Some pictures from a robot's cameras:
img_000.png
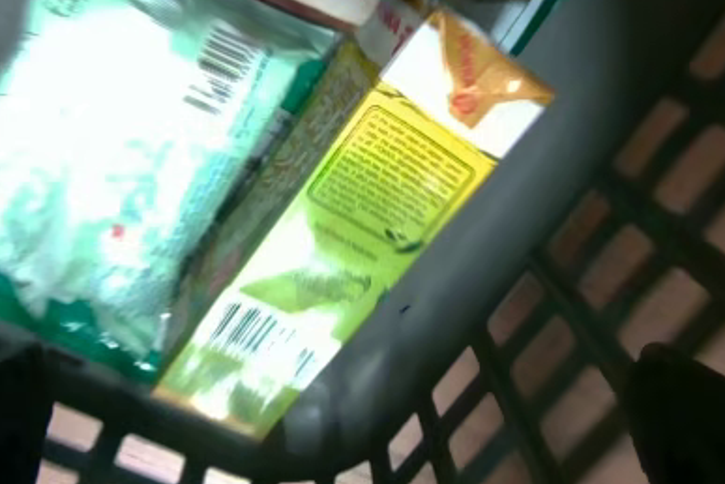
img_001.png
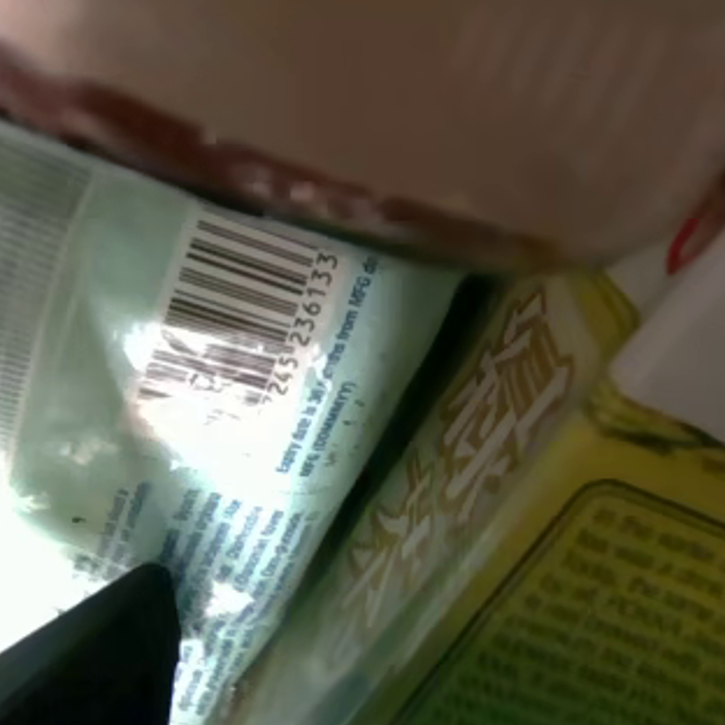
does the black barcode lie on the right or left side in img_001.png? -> left
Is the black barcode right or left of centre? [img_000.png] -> left
